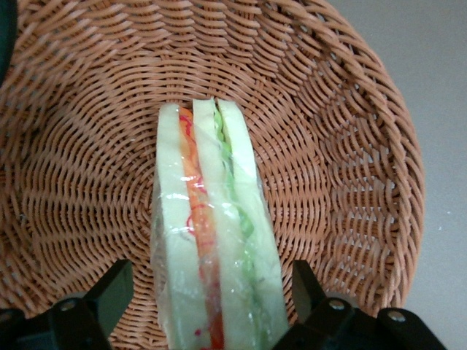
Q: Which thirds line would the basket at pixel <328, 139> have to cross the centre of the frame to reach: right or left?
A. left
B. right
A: A
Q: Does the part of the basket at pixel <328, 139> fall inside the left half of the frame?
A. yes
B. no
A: B
